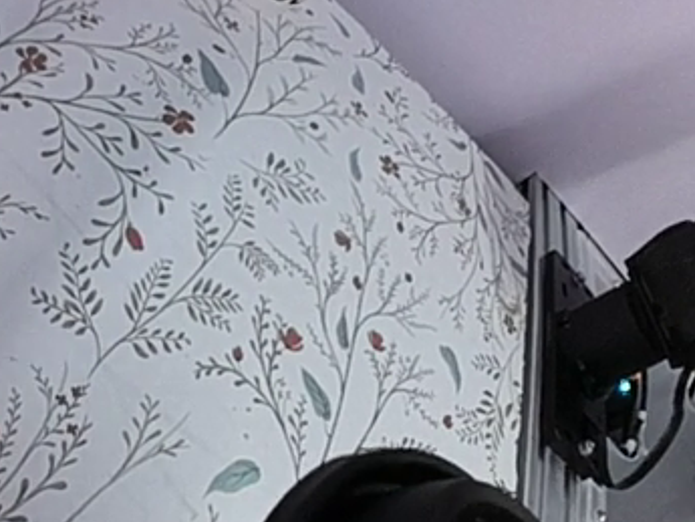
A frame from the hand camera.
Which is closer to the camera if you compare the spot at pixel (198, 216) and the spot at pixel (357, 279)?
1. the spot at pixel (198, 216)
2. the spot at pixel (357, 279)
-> 1. the spot at pixel (198, 216)
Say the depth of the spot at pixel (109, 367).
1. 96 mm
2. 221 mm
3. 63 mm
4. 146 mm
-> 2. 221 mm
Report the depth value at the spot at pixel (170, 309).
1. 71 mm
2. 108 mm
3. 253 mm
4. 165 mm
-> 3. 253 mm
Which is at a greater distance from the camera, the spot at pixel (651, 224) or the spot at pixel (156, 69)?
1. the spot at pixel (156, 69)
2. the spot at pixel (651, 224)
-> 2. the spot at pixel (651, 224)
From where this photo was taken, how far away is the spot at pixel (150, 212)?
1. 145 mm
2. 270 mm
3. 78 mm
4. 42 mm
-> 2. 270 mm
